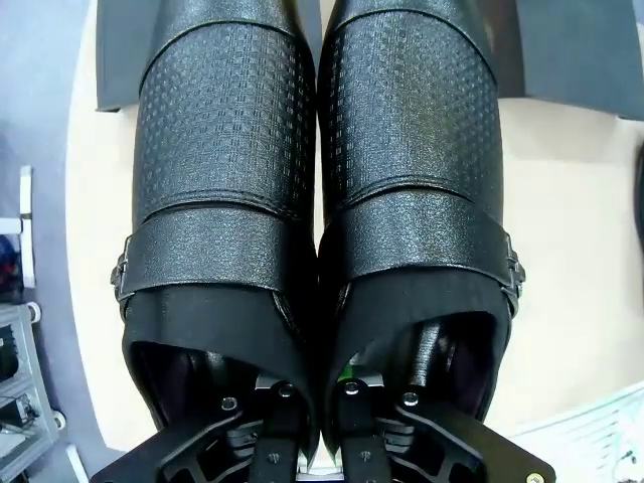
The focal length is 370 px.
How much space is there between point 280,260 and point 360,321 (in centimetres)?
3.0

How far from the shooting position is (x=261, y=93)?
11.5 centimetres

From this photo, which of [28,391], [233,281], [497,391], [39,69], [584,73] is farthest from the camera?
[39,69]

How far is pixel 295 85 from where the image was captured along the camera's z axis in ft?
0.41

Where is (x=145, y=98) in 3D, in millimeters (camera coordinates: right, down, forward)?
(-68, -58, 123)

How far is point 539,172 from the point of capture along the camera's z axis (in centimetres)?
36.0

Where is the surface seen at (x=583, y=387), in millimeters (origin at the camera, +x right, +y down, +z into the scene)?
(348, 187, 371)

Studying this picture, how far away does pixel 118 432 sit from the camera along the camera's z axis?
354 millimetres

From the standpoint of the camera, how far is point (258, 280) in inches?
3.98

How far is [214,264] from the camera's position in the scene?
9.9 centimetres

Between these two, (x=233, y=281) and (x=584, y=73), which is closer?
(x=233, y=281)

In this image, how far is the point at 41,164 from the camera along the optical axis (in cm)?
120.3

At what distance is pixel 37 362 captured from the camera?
113.8 cm

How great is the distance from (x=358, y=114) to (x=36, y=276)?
5.430 ft

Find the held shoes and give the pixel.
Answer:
(322,201)

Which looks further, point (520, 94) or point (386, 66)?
point (520, 94)

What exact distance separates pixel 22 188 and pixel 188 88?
1.65 meters

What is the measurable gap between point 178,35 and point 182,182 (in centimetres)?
6.2
